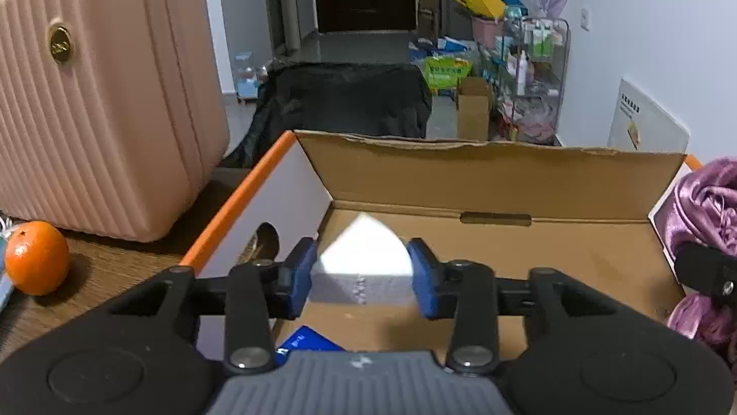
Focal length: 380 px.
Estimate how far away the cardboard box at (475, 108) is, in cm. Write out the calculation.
Physical size ≈ 16.7 cm
Endpoints: (457, 108), (490, 108)
Size in the image = 490 − 457 = 33 px
Distance = focal length × physical size ÷ size in the image = 380 × 16.7 ÷ 33 = 192.3 cm
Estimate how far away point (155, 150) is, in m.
0.24
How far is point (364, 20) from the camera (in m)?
4.39
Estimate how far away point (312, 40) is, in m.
4.28
